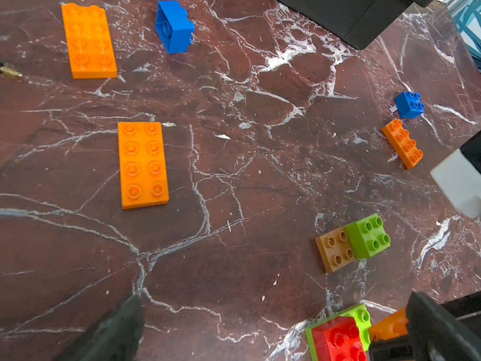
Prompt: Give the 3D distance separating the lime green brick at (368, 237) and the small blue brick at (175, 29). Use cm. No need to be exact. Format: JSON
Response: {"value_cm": 25}

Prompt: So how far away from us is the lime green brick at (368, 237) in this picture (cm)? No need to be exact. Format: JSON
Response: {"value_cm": 26}

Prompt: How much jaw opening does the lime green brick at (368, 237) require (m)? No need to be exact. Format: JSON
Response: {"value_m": 0.04}

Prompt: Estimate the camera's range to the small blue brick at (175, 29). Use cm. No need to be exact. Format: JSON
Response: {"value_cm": 25}

